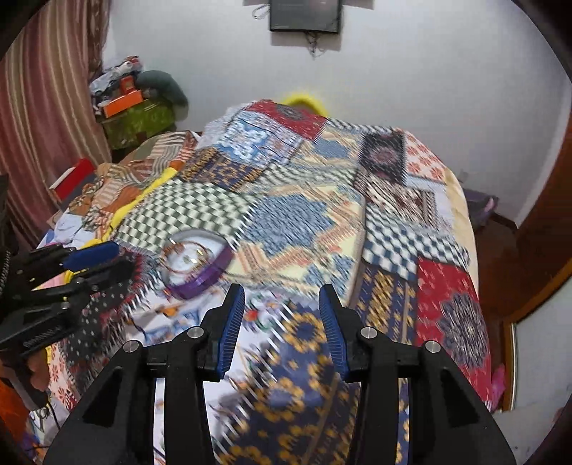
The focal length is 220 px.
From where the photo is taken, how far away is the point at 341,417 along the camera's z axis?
0.433 feet

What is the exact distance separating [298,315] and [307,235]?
0.407ft

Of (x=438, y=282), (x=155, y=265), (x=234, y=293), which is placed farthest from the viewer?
(x=155, y=265)

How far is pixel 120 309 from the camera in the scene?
0.236 metres

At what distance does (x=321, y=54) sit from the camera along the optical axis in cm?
93.6

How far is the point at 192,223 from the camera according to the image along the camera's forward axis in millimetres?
347

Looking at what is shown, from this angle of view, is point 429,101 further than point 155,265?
Yes

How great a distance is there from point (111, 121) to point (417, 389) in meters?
1.824

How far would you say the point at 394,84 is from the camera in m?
0.925

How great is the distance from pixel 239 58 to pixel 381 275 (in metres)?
1.481

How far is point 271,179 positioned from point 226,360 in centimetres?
43.7

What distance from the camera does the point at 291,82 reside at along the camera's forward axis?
44.38 inches

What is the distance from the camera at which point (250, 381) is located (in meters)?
0.163

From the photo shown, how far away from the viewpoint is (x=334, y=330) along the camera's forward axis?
0.278ft

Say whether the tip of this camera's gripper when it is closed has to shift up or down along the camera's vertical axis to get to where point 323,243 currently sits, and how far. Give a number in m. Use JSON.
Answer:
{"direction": "up", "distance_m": 0.027}

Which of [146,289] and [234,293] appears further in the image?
[146,289]

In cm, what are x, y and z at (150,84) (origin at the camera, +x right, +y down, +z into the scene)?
(-87.0, -103.0, 104.0)

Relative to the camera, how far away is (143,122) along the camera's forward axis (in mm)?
1175

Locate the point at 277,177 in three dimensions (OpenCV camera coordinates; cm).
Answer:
(-0.3, -13.0, 48.1)

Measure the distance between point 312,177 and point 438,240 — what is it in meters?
0.265

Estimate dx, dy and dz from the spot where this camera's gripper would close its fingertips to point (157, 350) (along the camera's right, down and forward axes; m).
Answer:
(-0.047, 0.007, -0.062)

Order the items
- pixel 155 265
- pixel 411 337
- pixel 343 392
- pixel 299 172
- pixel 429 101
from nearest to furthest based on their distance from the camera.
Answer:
1. pixel 343 392
2. pixel 411 337
3. pixel 155 265
4. pixel 299 172
5. pixel 429 101

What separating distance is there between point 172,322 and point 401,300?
27.8 centimetres

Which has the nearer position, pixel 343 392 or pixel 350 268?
pixel 343 392

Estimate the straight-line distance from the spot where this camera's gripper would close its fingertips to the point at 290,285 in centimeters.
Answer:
10.7

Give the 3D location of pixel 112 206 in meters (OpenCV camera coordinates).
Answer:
(-0.584, -0.105, 0.610)

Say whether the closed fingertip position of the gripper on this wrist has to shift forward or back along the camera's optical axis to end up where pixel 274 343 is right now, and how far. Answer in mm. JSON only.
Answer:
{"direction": "forward", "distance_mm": 57}
